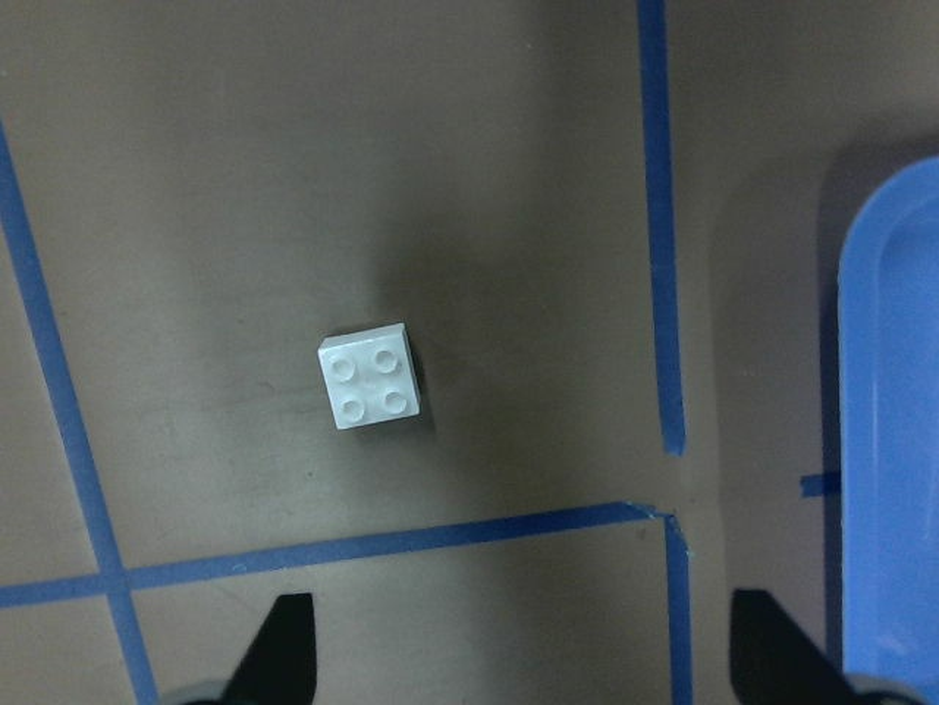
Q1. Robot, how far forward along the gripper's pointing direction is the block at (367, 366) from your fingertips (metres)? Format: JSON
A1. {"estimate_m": 0.094}

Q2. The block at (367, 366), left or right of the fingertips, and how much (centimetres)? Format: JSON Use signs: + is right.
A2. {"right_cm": -5.2}

